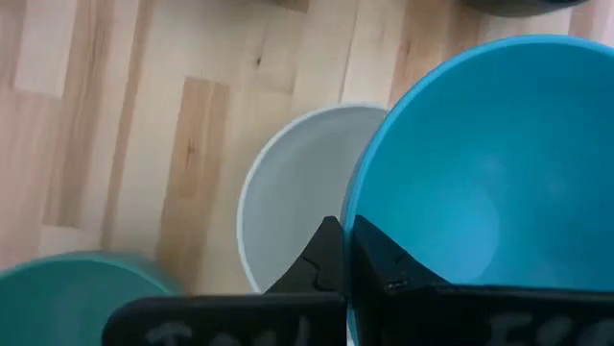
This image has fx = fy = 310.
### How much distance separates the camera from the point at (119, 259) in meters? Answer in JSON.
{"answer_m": 0.199}

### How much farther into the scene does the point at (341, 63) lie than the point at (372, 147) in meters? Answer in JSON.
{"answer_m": 0.179}

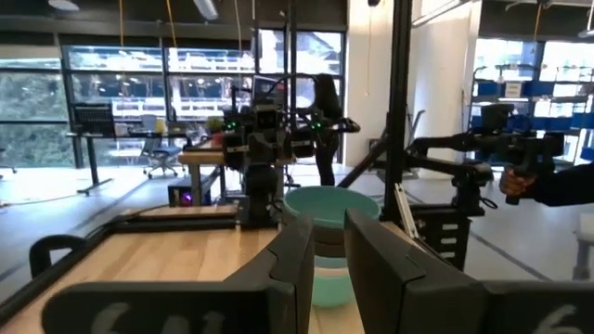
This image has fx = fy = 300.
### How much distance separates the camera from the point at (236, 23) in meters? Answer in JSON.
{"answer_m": 4.623}

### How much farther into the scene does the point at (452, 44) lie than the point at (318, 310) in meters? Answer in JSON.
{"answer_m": 4.007}

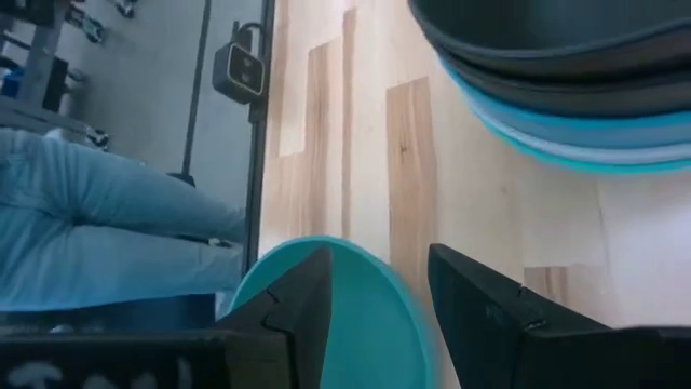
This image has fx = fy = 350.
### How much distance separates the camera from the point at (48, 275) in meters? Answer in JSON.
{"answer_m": 0.594}

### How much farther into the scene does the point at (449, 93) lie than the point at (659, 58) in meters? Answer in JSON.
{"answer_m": 0.179}

